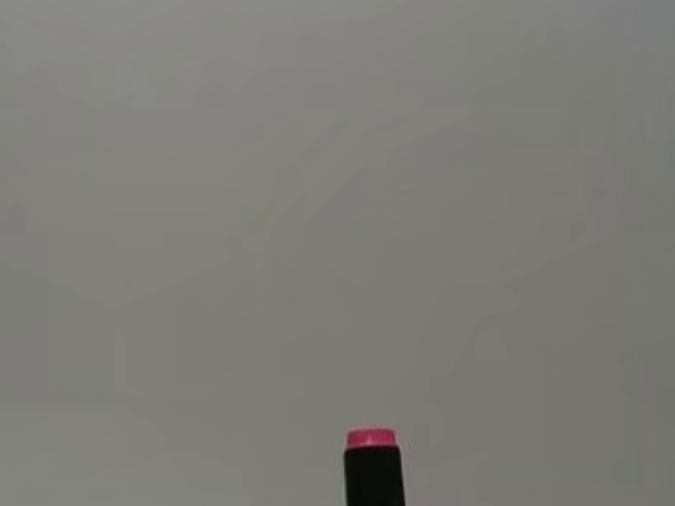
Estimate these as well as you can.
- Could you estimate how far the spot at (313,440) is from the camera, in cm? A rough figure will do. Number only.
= 42
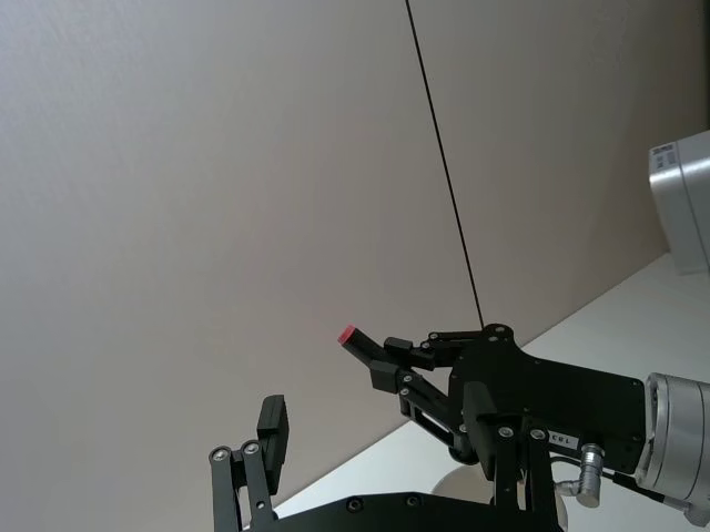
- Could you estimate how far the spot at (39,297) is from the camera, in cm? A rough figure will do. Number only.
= 36
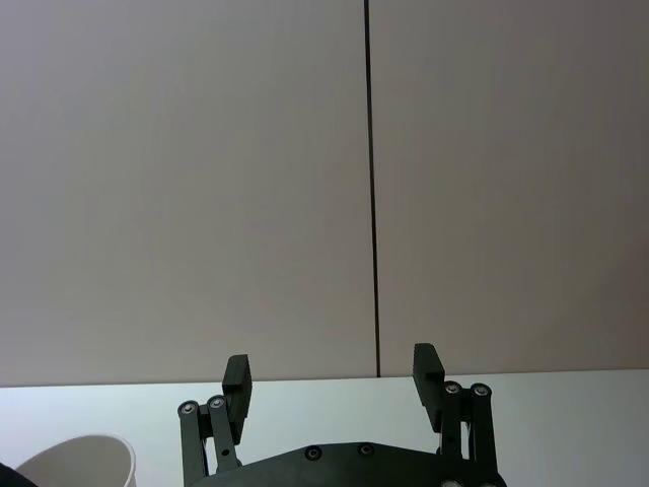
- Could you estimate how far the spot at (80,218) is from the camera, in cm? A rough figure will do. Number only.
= 45
